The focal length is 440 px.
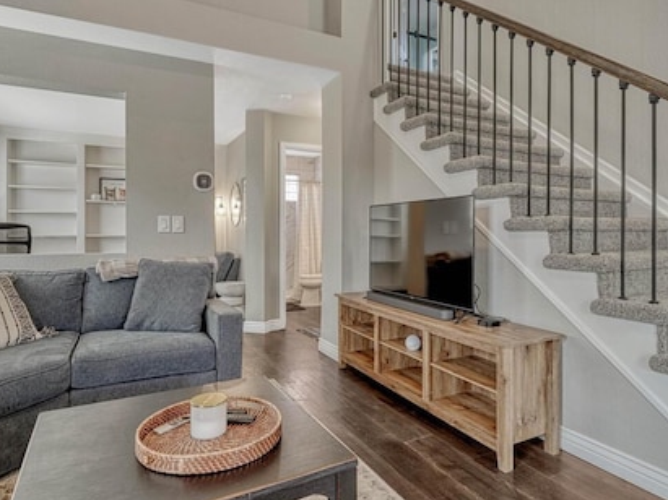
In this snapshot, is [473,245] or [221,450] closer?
[221,450]

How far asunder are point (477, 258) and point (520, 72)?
72.4 inches

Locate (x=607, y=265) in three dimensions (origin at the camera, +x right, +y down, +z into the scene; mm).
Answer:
(1265, 67, 2010)

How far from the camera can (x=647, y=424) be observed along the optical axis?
1882 mm

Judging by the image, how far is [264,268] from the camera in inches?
194

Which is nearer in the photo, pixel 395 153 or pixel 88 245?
pixel 395 153

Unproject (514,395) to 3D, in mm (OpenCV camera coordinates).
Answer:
(836, 664, 2046)

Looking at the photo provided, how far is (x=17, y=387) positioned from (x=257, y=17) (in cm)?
292

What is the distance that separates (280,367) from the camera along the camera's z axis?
3.62 m

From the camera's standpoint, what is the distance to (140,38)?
2915 millimetres

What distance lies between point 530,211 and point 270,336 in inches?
121

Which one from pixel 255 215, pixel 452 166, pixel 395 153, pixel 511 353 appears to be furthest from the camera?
pixel 255 215

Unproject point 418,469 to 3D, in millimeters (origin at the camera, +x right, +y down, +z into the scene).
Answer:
(393, 1003, 2066)

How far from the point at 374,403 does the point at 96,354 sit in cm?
163

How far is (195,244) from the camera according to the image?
365 centimetres

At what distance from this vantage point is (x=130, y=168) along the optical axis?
3.41 metres

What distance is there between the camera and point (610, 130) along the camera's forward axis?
2.97 meters

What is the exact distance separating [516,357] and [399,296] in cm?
104

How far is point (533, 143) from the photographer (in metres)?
3.42

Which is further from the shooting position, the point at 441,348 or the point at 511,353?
the point at 441,348

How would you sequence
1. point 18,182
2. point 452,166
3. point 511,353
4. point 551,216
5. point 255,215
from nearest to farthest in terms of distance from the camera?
1. point 511,353
2. point 551,216
3. point 452,166
4. point 255,215
5. point 18,182

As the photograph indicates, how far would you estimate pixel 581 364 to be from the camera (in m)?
2.14

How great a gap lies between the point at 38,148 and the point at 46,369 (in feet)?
17.6
